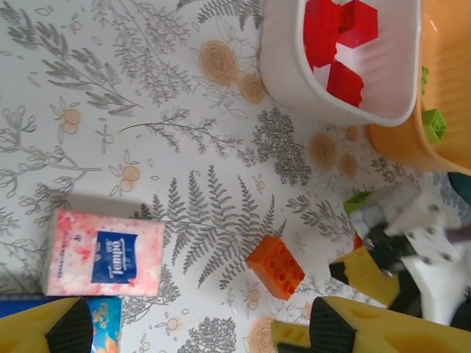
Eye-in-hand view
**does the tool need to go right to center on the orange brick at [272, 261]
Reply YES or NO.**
YES

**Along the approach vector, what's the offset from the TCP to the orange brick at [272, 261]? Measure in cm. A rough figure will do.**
Approximately 17cm

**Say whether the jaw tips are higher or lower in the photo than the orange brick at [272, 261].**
Lower

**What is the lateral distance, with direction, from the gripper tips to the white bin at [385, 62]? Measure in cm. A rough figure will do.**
Right 20cm

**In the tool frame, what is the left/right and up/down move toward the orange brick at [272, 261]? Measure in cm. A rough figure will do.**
Right 6cm, down 12cm

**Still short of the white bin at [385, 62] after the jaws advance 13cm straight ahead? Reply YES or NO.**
YES

